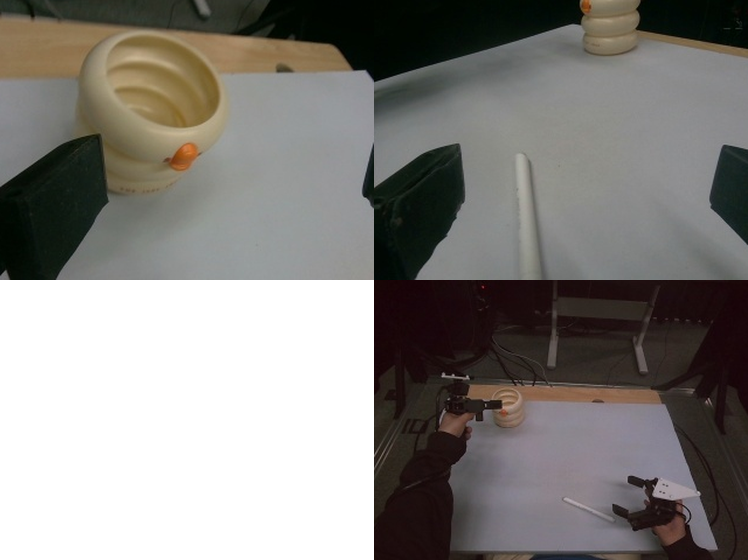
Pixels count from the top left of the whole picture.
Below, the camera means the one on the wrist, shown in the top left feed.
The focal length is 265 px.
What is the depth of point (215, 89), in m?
0.193
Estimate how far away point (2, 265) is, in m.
0.060
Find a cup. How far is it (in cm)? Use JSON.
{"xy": [152, 111], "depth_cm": 21.7}
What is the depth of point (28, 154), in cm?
20.5
